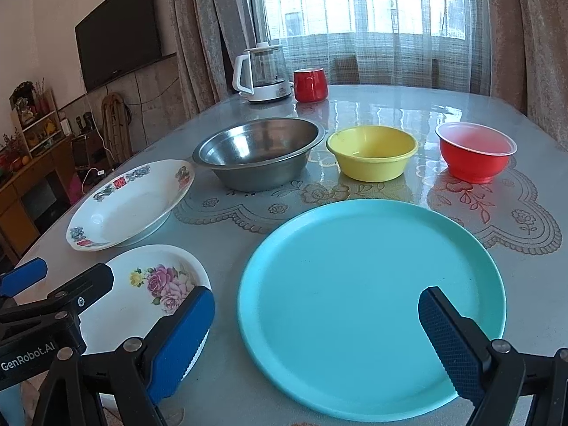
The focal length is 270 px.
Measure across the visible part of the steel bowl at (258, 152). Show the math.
Real size ≈ 13.7 cm
Opposite edges: (211, 170), (323, 136)
Size in the image = √((323 - 211)² + (170 - 136)²) = 117 px
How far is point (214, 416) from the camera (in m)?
0.123
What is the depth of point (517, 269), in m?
0.189
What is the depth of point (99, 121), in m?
1.564
